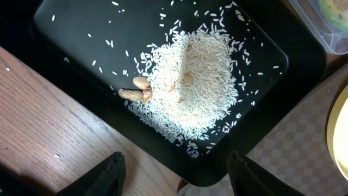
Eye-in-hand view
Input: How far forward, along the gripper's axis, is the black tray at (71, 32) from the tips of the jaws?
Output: 5.0 inches.
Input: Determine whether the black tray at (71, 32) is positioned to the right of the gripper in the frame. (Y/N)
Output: N.
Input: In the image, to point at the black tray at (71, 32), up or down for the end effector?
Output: Up.
